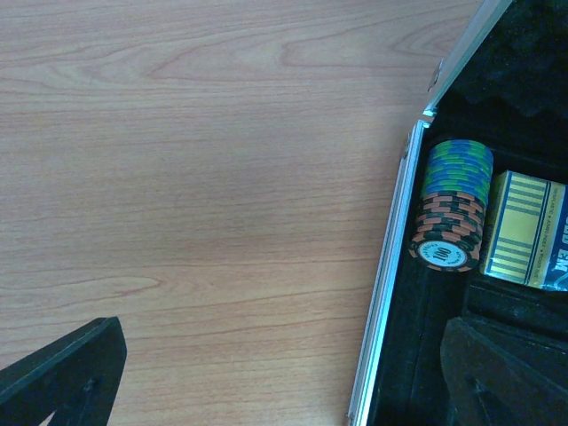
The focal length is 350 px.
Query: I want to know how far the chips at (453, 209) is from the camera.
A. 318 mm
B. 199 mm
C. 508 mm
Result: B
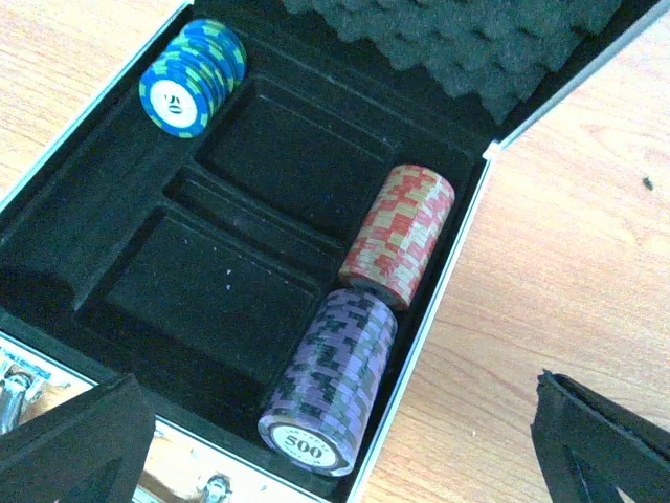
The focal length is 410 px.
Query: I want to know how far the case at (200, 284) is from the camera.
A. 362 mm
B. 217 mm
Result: B
